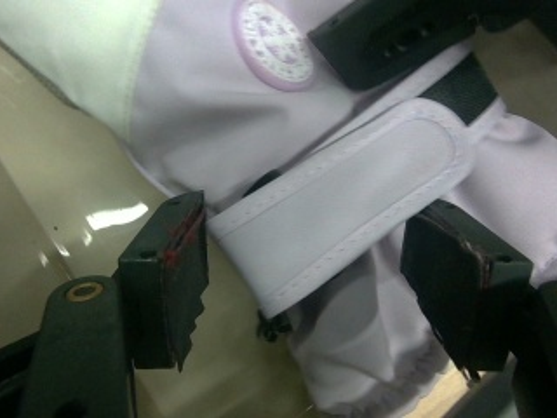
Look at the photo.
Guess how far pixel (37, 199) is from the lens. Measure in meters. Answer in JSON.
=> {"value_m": 0.164}
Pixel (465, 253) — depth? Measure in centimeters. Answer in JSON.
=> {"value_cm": 7.3}
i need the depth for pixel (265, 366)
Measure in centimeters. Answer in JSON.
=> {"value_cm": 15.9}
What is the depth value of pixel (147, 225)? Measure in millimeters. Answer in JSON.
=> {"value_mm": 79}
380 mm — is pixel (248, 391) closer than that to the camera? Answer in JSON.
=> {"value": true}
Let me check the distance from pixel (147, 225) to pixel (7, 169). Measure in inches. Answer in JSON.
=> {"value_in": 5.1}
